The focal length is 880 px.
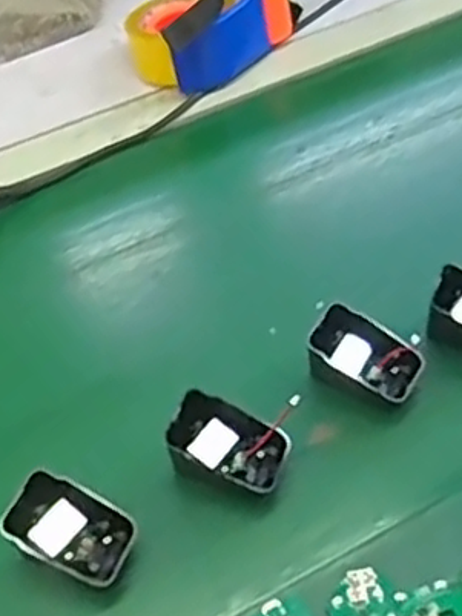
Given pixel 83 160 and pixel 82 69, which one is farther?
pixel 82 69

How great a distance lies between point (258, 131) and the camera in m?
0.861

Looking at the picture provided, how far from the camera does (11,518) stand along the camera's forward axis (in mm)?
499

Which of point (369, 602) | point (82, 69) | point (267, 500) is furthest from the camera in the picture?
point (82, 69)

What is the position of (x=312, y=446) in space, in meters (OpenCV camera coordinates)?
(0.050, 0.085, 0.576)

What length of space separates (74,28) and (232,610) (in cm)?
61.1

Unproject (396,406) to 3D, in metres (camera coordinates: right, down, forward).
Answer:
(0.104, 0.061, 0.582)

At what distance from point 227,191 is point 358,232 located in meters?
0.132

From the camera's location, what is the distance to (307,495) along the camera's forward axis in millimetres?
550

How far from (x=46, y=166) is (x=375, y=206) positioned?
29.0 centimetres

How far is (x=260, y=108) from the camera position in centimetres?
85.8

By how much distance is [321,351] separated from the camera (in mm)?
570

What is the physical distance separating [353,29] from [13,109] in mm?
356

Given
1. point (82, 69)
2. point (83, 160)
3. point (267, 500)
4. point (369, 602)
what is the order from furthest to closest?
1. point (82, 69)
2. point (83, 160)
3. point (267, 500)
4. point (369, 602)

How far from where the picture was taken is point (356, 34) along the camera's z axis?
89.3 cm

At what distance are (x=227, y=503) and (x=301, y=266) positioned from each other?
1.066 feet

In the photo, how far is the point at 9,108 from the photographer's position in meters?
0.829

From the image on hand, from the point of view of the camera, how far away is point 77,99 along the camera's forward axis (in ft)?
2.771

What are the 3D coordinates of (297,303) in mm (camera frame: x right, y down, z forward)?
(61, -5, 839)

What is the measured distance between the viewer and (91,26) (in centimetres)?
88.2

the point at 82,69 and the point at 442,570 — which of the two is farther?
the point at 82,69

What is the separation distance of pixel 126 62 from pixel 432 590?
1.908 feet

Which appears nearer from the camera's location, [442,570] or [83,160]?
[442,570]
